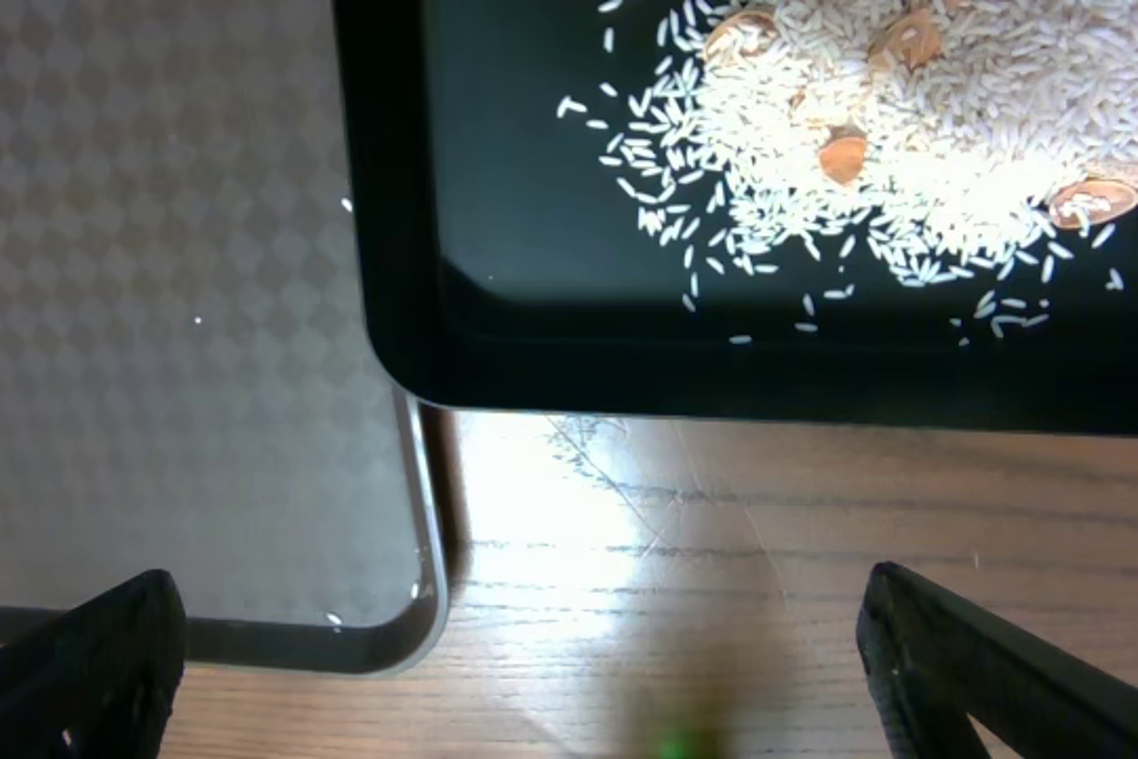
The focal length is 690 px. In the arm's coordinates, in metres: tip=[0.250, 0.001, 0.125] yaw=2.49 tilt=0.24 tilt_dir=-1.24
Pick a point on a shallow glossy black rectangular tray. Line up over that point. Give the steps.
Shallow glossy black rectangular tray: pixel (536, 317)
Going straight down, the gripper lands at: (589, 379)
Gap right in the picture ≈ -0.020 m
Gap up in the picture ≈ 0.014 m
Picture right, in the arm's axes = (cos(yaw), sin(yaw)) = (cos(2.49), sin(2.49)) = (-0.795, 0.606)
Picture up, in the arm's axes = (-sin(yaw), cos(yaw)) = (-0.606, -0.795)
Move = gap right × picture right + gap up × picture up = -0.020 × (-0.795, 0.606) + 0.014 × (-0.606, -0.795) = (0.007, -0.023) m
Goal = tip + move = (0.250, 0.001) + (0.007, -0.023) = (0.257, -0.022) m
Length of the move = √(0.007² + (-0.023)²) = 0.024 m
Lined up before moving (within 0.02 m)? 0.024 ≥ 0.02, so no
